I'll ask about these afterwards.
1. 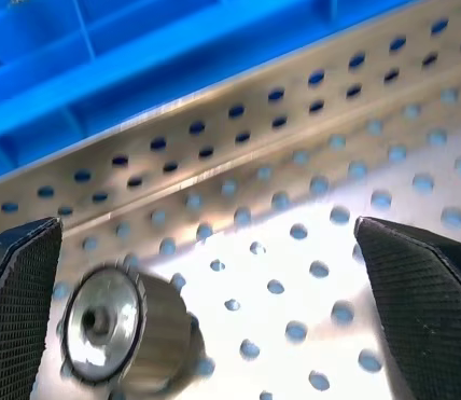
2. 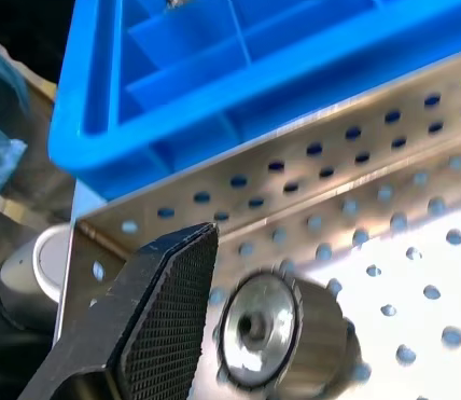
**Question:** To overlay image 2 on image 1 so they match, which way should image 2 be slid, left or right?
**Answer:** left

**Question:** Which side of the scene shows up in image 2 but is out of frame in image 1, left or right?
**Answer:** left

